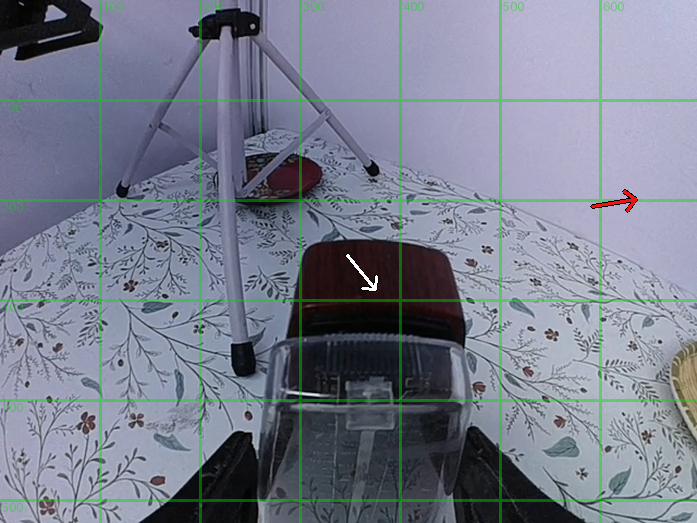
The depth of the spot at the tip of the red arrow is 40.1 cm.
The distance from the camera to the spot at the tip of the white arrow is 7.8 cm.
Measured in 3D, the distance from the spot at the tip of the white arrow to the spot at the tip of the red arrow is 51.2 cm.
